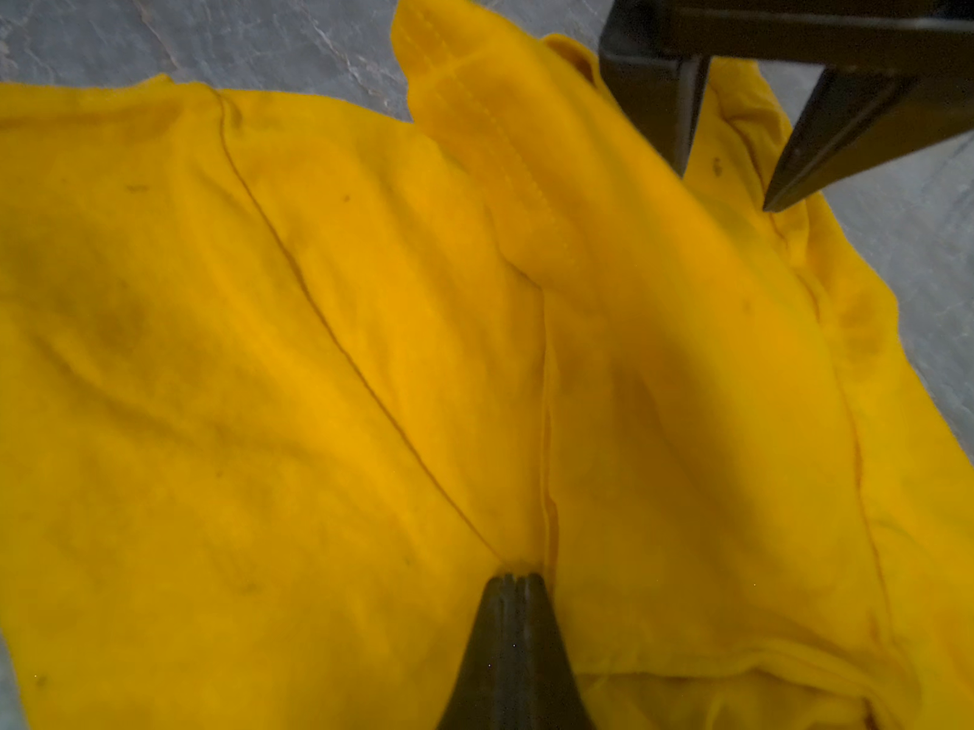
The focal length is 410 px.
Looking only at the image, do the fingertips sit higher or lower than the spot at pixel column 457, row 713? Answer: higher
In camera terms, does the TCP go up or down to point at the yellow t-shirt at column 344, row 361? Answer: up
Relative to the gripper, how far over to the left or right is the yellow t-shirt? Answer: 43 millimeters to the left
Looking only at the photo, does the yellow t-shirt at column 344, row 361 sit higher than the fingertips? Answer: yes
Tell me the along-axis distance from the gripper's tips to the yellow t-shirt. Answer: about 29 millimeters
